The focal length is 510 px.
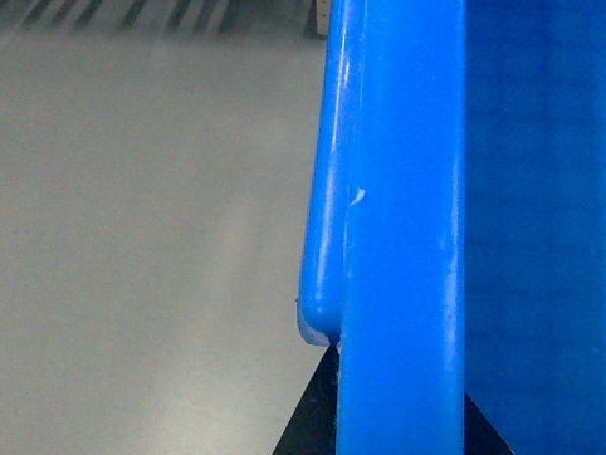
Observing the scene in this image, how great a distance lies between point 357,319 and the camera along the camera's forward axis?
2.57 inches

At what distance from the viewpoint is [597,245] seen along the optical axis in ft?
0.703

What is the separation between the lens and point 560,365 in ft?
0.666

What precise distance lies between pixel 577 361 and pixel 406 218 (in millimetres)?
178

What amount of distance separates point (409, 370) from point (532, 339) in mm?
171

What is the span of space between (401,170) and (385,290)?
16 mm

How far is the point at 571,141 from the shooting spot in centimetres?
22.9

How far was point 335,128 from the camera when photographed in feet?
0.239

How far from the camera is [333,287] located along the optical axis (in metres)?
0.070

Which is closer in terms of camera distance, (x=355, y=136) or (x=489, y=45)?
(x=355, y=136)

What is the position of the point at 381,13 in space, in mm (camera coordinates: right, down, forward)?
(11, -31, 75)

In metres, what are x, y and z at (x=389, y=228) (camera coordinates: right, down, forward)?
(0.011, 0.000, 0.067)

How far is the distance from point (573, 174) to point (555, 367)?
8.7 centimetres

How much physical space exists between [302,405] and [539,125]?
209mm

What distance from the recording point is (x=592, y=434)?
195 mm

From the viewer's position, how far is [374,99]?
7.1cm

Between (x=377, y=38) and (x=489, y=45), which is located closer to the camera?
(x=377, y=38)

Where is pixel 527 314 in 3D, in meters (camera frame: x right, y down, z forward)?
(0.096, 0.038, 0.212)

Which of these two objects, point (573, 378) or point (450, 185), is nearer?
point (450, 185)

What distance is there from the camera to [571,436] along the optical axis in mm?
195

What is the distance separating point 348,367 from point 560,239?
7.28 inches
